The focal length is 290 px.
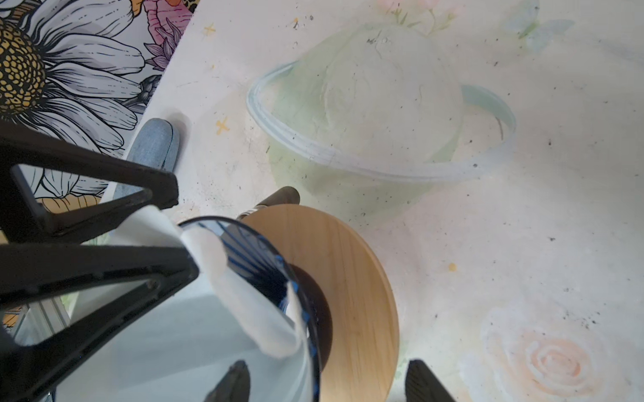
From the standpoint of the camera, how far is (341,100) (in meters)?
0.293

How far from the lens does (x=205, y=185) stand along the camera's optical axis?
356 millimetres

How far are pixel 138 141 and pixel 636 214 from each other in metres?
0.483

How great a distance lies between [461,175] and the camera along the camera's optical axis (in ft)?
0.766

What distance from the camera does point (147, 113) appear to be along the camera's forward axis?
0.427m

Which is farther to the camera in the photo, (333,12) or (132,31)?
(132,31)

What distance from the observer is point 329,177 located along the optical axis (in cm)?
28.5

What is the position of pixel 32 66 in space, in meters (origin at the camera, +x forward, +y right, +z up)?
(0.372, -0.361, 0.158)

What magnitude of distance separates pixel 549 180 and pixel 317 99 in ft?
0.707

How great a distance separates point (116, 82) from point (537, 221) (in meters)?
0.555

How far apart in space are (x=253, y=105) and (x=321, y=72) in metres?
0.090

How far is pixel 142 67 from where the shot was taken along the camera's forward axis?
1.510 feet

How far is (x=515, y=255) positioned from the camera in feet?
0.684

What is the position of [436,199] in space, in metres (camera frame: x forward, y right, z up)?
(0.238, 0.097, 0.000)

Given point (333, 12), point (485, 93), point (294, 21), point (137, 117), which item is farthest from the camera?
point (137, 117)

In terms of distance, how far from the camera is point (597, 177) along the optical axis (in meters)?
0.195

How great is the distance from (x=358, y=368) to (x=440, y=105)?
0.692 feet

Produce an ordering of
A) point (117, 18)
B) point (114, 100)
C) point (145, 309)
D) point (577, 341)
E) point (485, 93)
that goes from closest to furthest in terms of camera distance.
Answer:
1. point (145, 309)
2. point (577, 341)
3. point (485, 93)
4. point (117, 18)
5. point (114, 100)

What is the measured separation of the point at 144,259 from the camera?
10.0cm

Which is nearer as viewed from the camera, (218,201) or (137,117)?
(218,201)

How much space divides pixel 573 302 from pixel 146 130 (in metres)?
0.458

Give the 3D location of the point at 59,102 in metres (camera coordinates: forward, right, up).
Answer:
(0.408, -0.362, 0.127)

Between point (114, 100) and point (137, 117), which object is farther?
point (137, 117)
